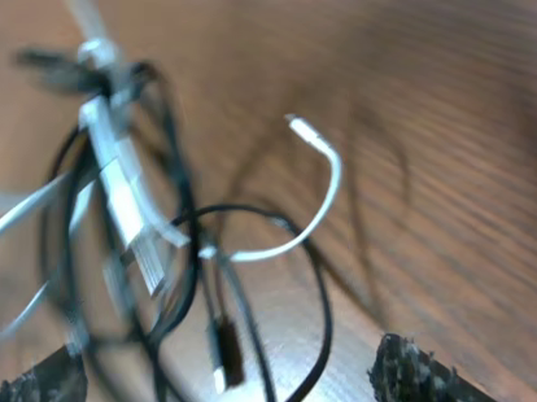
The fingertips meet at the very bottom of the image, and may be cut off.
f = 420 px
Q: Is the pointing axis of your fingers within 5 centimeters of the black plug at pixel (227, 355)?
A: no
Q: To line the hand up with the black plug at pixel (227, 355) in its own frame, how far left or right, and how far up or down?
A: Go 5 millimeters right and 115 millimeters down.
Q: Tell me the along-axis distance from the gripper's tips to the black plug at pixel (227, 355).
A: 143 millimeters from the fingertips.
